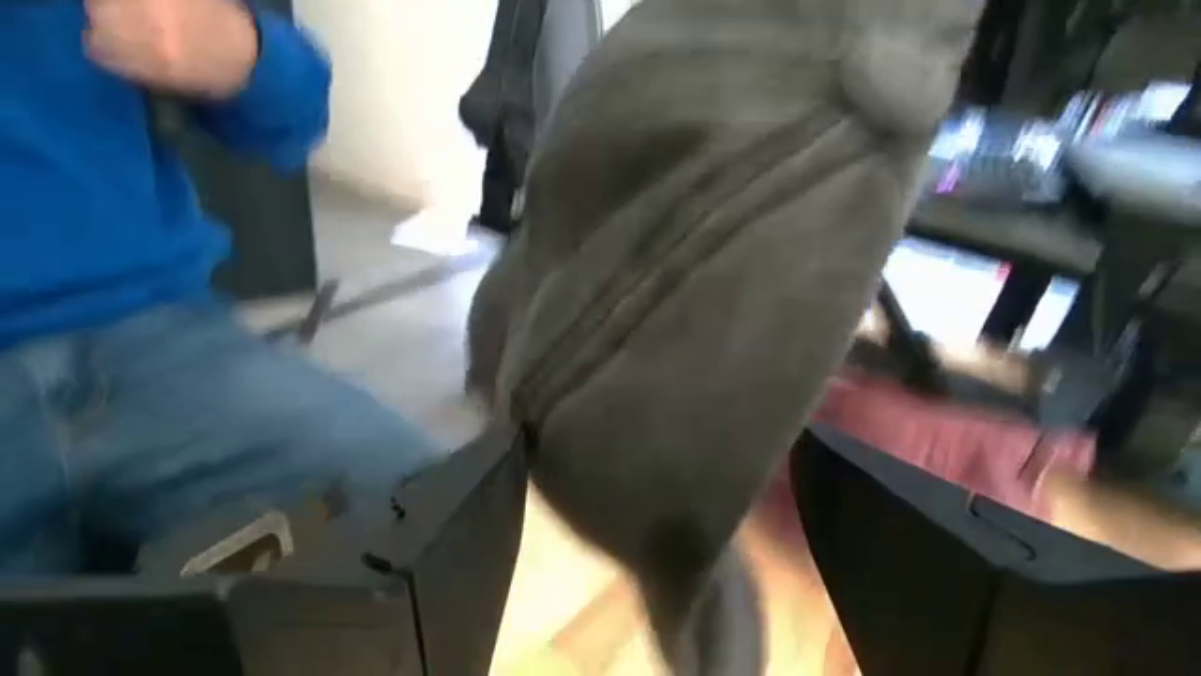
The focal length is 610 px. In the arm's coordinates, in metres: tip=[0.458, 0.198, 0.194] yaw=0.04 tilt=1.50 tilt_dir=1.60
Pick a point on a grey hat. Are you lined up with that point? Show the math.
Grey hat: pixel (730, 282)
Going straight down, the gripper lands at: (668, 441)
Gap right in the picture ≈ 0.003 m
Gap up in the picture ≈ -0.002 m
Picture right, in the arm's axes = (cos(yaw), sin(yaw)) = (cos(0.04), sin(0.04)) = (0.999, 0.040)
Picture up, in the arm's axes = (-sin(yaw), cos(yaw)) = (-0.040, 0.999)
Move = gap right × picture right + gap up × picture up = 0.003 × (0.999, 0.040) + (-0.002) × (-0.040, 0.999) = (0.003, -0.002) m
Target = tip + move = (0.458, 0.198) + (0.003, -0.002) = (0.461, 0.196) m
Length of the move = √(0.003² + (-0.002)²) = 0.004 m
Lined up (within 0.02 m)? 0.004 < 0.02, so yes
